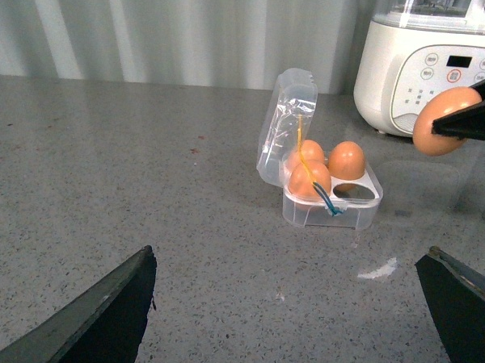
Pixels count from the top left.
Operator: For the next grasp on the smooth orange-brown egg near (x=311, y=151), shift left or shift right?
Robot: Looks like right.
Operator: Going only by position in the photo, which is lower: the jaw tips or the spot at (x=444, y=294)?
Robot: In the photo, the spot at (x=444, y=294) appears lower than the jaw tips.
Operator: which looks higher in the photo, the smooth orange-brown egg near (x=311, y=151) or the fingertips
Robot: The smooth orange-brown egg near (x=311, y=151) is higher in the photo.
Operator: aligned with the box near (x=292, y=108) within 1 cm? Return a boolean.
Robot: False
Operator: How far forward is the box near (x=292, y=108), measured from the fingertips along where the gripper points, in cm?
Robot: The box near (x=292, y=108): 19.8 cm.
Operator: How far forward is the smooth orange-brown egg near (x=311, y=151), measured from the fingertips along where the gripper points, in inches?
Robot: Close to 9.6 in.
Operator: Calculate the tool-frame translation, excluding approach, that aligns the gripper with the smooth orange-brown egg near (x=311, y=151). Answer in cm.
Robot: Shift 4.9 cm right and 6.7 cm down.
